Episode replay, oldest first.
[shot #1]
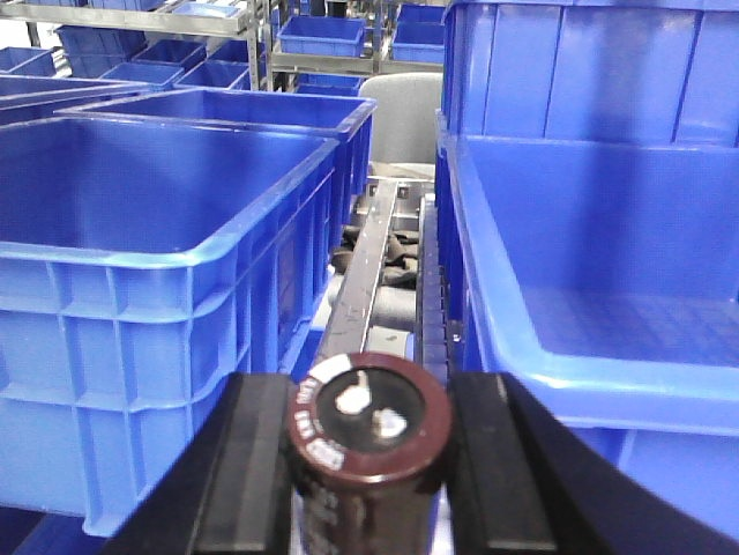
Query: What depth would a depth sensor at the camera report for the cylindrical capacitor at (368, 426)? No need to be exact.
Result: about 9 cm
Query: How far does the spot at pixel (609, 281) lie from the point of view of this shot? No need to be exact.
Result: about 62 cm
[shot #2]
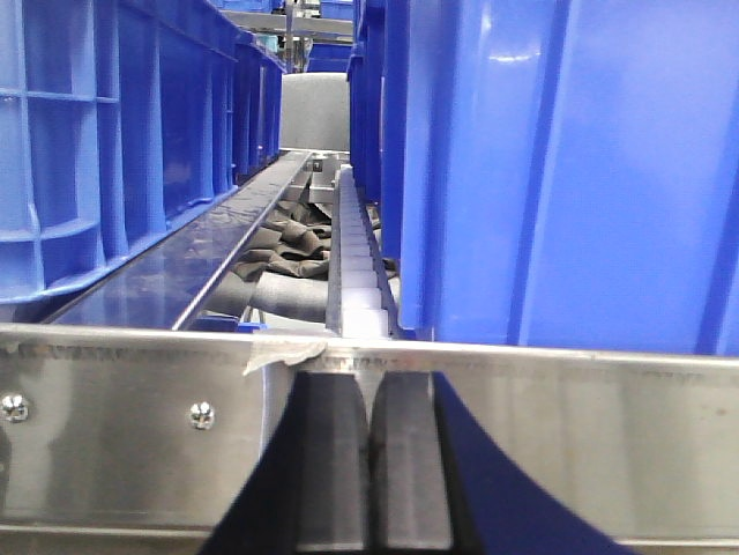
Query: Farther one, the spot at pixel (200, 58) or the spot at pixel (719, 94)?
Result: the spot at pixel (200, 58)
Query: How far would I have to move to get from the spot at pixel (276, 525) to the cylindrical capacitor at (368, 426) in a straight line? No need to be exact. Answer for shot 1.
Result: about 2 cm
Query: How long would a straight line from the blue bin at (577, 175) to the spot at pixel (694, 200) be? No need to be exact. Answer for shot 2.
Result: about 4 cm
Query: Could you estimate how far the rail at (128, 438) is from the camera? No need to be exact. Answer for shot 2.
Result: about 19 cm
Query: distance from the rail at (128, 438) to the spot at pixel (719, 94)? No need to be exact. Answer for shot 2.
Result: about 23 cm
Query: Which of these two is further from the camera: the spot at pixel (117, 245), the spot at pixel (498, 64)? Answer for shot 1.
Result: the spot at pixel (117, 245)
